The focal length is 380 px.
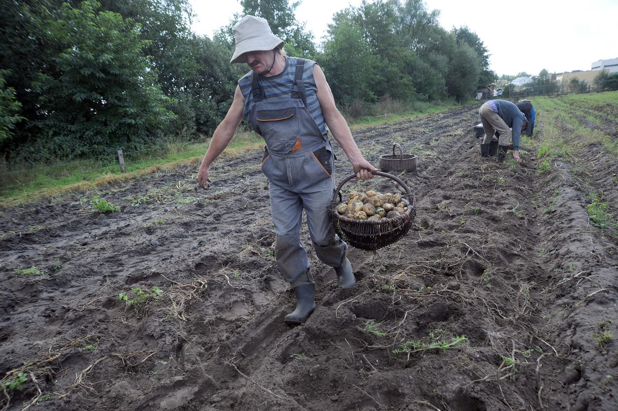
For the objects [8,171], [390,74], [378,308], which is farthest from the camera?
[390,74]

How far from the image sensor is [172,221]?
226 inches

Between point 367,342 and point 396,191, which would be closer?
point 367,342

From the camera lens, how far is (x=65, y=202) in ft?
23.2

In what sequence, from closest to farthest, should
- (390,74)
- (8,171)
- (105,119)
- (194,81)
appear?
(8,171) < (105,119) < (194,81) < (390,74)

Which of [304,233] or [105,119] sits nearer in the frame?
[304,233]

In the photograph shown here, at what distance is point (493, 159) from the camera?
28.5 feet

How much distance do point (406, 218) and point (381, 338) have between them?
909 mm

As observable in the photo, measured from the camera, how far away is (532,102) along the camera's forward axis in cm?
3391

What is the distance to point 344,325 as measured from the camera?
2967 mm

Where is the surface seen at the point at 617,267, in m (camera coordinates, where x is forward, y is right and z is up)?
(3.52, 2.89, -0.58)

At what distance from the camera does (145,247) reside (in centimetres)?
480

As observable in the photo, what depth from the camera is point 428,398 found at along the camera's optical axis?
7.26ft

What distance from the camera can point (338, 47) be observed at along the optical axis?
971 inches

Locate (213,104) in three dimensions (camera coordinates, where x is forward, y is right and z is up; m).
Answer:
(17.61, -4.48, 4.73)

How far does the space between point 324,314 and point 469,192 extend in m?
4.40

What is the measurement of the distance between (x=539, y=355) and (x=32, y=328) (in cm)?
394

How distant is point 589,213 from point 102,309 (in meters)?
5.80

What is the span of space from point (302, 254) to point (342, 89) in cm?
2355

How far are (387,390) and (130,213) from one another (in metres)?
5.49

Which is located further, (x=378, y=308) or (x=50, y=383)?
(x=378, y=308)

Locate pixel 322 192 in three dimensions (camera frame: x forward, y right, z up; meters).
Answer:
(2.95, 0.11, 0.10)

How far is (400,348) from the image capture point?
2.68 metres
